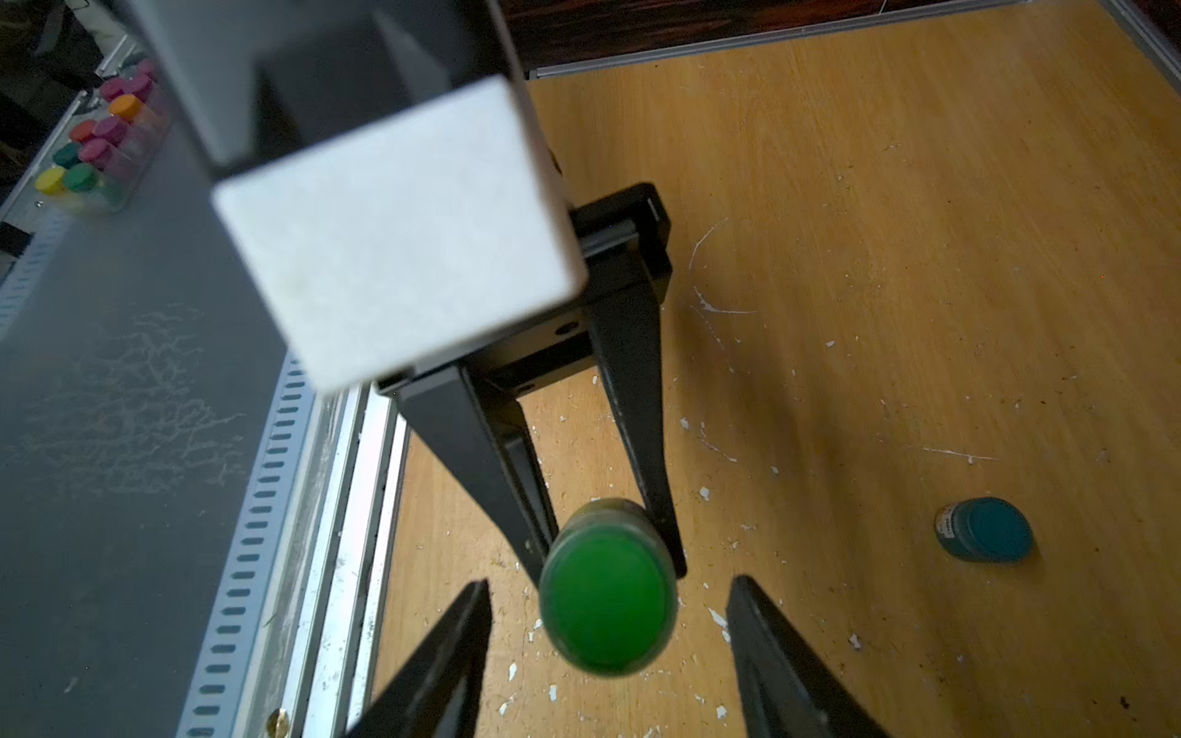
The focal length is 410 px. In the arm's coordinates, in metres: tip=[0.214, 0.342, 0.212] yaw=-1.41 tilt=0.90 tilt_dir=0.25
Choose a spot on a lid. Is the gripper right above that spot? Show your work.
Lid: at (608, 603)
Going straight down, the gripper lands at: (600, 601)
Offset right in the picture ≈ 0.002 m
Offset up in the picture ≈ 0.001 m
Picture right, in the arm's axes = (cos(yaw), sin(yaw)) = (cos(-1.41), sin(-1.41)) = (0.160, -0.987)
Picture up, in the arm's axes = (-sin(yaw), cos(yaw)) = (0.987, 0.160)
Move = offset right × picture right + offset up × picture up = 0.002 × (0.160, -0.987) + 0.001 × (0.987, 0.160) = (0.001, -0.002) m
Goal = tip + move = (0.214, 0.342) + (0.001, -0.002) = (0.215, 0.340) m
Distance to move = √(0.001² + (-0.002)²) = 0.002 m
Lined up (within 0.02 m)? 0.002 < 0.02, so yes
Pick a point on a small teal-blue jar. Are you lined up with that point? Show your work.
Small teal-blue jar: at (985, 531)
Going straight down, the gripper lands at: (600, 601)
Offset right in the picture ≈ 0.204 m
Offset up in the picture ≈ 0.029 m
Picture right, in the arm's axes = (cos(yaw), sin(yaw)) = (cos(-1.41), sin(-1.41)) = (0.160, -0.987)
Picture up, in the arm's axes = (-sin(yaw), cos(yaw)) = (0.987, 0.160)
Move = offset right × picture right + offset up × picture up = 0.204 × (0.160, -0.987) + 0.029 × (0.987, 0.160) = (0.061, -0.197) m
Goal = tip + move = (0.214, 0.342) + (0.061, -0.197) = (0.275, 0.145) m
Distance to move = √(0.061² + (-0.197)²) = 0.206 m
Lined up (within 0.02 m)? 0.206 ≥ 0.02, so no
